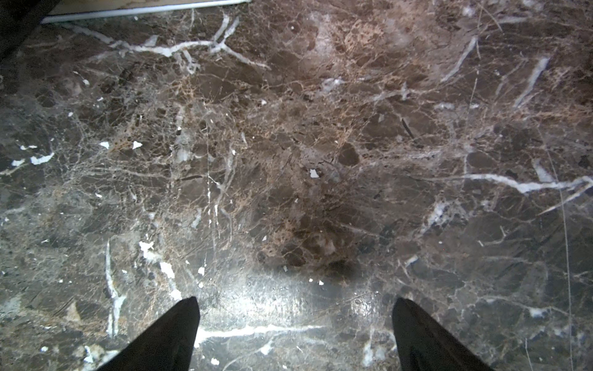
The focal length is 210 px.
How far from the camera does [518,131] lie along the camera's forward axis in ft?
0.520

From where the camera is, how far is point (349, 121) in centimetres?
16.6

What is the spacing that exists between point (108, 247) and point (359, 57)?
0.823 ft

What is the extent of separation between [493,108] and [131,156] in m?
0.293

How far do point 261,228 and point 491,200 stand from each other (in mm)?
178

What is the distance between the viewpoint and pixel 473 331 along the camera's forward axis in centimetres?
15.5

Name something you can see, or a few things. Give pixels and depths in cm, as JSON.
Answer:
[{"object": "bare bench", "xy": [320, 144], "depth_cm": 16.7}]

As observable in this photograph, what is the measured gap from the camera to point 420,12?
16.6 centimetres

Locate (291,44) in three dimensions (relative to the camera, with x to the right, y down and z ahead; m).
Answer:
(-0.001, -0.112, 0.171)

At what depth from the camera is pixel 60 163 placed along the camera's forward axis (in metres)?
0.177

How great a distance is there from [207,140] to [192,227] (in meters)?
0.067

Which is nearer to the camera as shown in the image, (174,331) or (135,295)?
(174,331)

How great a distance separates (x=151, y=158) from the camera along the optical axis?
17.4 cm

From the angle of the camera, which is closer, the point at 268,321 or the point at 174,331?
the point at 174,331

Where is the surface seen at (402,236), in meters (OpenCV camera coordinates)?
(0.084, 0.033, 0.160)

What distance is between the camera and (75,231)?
17.3 cm

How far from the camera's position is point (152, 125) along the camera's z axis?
17.5 cm
